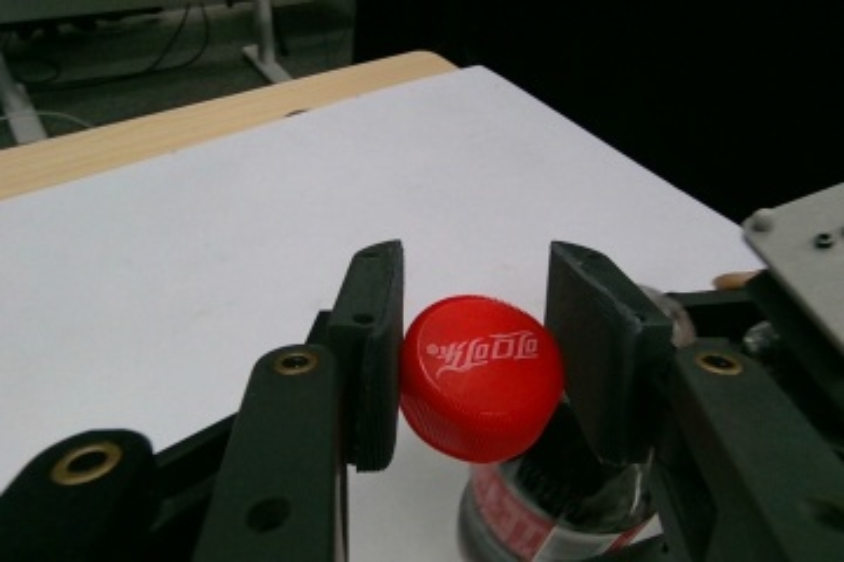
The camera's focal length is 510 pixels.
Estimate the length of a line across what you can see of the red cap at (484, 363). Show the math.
True size ≈ 3.2 cm
Opposite edges: (441, 450), (512, 308)
Apparent size = √((512 − 441)² + (450 − 308)²) = 159 px
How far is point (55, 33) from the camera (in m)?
1.614
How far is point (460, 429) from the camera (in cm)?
8.9
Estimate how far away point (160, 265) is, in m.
0.362
